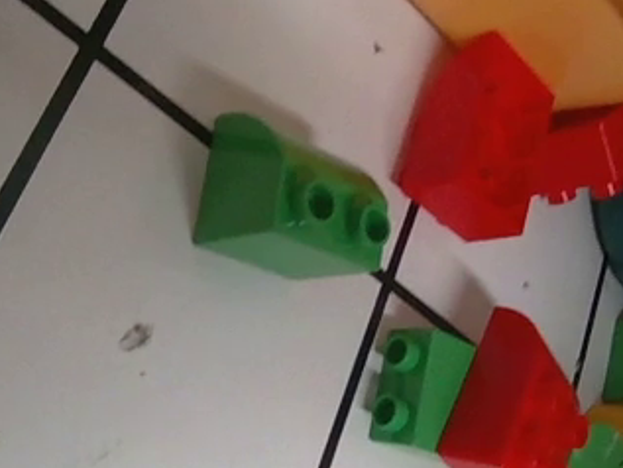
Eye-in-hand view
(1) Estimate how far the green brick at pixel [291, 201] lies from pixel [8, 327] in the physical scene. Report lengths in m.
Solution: 0.060 m
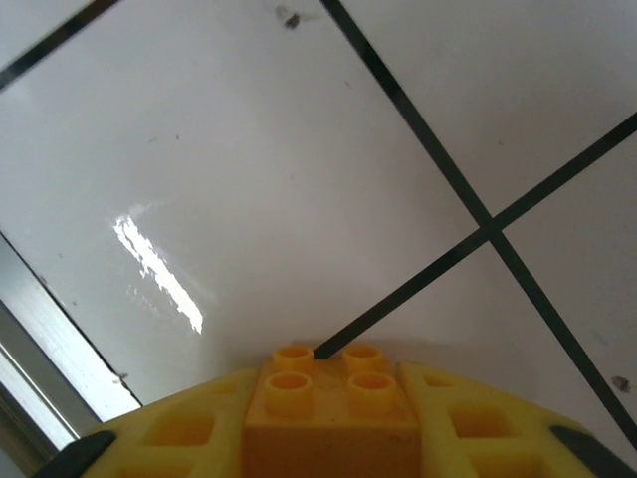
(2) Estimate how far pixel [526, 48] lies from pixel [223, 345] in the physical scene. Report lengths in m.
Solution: 0.105 m
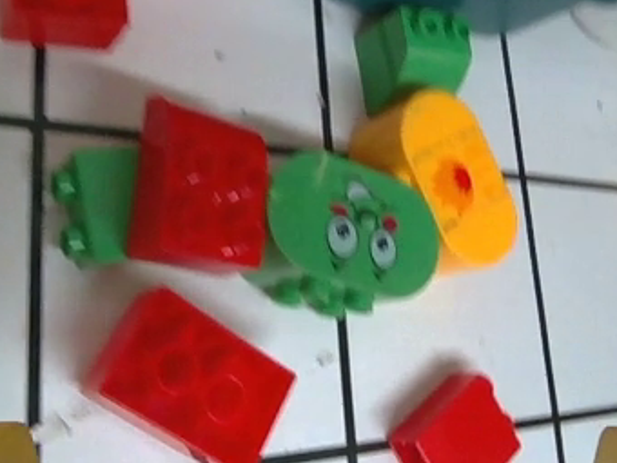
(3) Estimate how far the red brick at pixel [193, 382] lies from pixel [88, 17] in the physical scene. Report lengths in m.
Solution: 0.103 m
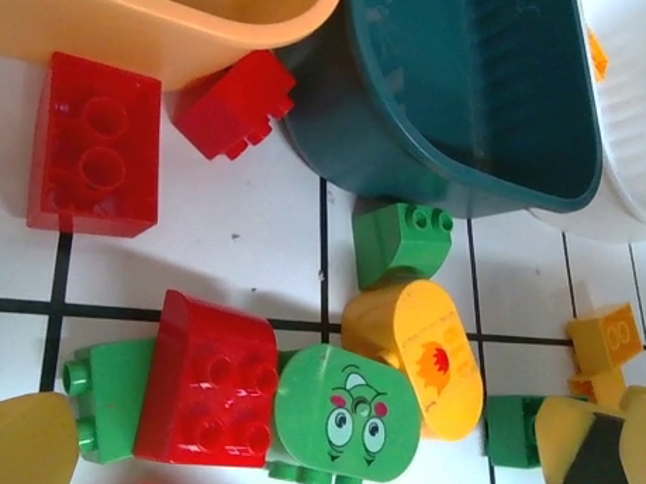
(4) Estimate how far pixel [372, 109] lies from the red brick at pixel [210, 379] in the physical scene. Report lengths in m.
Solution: 0.098 m
